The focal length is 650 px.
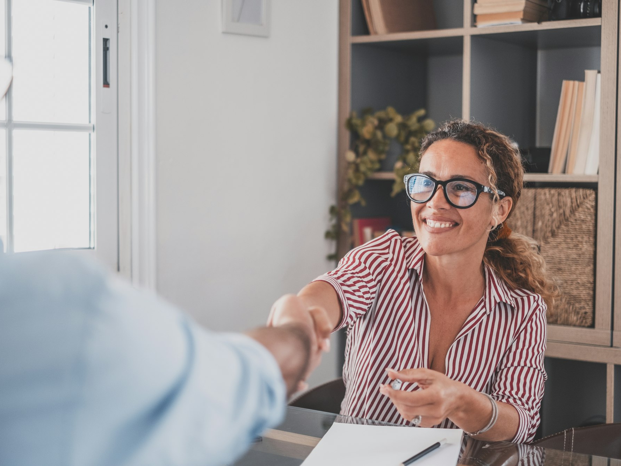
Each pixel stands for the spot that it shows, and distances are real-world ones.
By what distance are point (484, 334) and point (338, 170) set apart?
4.61 feet

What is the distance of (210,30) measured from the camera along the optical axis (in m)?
2.30

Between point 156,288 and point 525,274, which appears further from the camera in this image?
point 156,288

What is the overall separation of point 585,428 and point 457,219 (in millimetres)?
564

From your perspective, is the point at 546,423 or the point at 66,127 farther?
the point at 546,423

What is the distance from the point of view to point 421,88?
122 inches

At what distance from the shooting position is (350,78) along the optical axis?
2.79 m

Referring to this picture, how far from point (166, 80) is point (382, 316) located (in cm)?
112

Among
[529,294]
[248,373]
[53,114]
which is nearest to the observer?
[248,373]

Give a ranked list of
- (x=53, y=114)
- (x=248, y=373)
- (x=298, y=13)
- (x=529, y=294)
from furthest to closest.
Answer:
(x=298, y=13)
(x=53, y=114)
(x=529, y=294)
(x=248, y=373)

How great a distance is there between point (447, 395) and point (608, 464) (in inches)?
12.2

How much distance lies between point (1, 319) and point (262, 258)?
6.90 ft

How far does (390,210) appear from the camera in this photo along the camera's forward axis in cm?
310

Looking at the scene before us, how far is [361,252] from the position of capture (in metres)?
1.65

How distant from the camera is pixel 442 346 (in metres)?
1.59

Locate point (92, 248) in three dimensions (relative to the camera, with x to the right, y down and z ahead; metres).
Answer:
(-0.70, 0.05, 2.08)

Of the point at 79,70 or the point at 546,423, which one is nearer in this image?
the point at 79,70

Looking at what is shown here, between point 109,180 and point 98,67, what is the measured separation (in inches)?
13.9

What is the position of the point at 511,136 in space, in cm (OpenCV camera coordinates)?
(84, -41, 272)

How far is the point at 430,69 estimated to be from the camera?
3.09 metres

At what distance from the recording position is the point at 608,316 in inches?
91.0

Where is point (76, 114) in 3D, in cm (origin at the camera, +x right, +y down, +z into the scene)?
(-72, -37, 202)

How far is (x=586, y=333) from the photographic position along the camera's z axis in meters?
2.35
